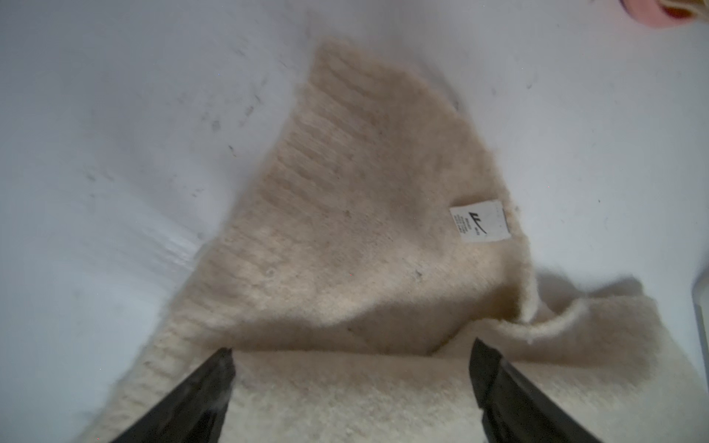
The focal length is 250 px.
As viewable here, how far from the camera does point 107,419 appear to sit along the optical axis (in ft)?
0.364

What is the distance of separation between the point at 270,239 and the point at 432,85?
9.9 cm

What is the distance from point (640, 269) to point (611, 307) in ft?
0.155

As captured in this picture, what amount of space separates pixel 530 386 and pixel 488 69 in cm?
12.2

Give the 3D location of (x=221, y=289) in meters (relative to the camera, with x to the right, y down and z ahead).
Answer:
(-0.059, 0.030, 0.111)

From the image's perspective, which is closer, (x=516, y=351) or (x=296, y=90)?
(x=296, y=90)

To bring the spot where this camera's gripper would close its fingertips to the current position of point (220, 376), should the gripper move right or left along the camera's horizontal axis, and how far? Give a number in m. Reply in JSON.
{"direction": "left", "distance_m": 0.046}

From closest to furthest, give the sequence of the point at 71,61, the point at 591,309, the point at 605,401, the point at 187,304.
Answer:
the point at 71,61
the point at 187,304
the point at 605,401
the point at 591,309

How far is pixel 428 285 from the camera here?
14.2 cm

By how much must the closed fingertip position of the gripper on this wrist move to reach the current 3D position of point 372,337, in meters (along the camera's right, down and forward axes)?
(0.010, 0.012, 0.042)

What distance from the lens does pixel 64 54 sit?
8.0cm

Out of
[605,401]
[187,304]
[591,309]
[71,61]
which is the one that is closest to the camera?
[71,61]

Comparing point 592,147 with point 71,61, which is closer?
point 71,61

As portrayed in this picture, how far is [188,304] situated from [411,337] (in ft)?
0.382

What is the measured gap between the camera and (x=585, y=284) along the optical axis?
0.176 metres

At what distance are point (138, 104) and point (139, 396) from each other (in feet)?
0.384

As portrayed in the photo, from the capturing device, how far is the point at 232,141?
0.098 metres

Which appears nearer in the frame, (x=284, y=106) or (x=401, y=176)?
(x=284, y=106)

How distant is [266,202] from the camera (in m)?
0.107

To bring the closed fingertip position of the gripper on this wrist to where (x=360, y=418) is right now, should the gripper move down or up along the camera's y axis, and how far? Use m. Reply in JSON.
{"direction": "down", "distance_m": 0.032}

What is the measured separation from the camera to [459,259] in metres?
0.144

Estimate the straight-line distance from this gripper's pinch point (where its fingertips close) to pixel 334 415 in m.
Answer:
0.033

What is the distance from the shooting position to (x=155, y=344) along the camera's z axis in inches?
4.29

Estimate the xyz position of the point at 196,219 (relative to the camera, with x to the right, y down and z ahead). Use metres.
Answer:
(-0.064, 0.001, 0.102)

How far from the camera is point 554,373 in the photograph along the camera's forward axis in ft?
0.427

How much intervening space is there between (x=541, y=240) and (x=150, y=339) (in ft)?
0.704

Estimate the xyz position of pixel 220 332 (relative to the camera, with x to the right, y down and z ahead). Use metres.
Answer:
(-0.062, 0.050, 0.115)
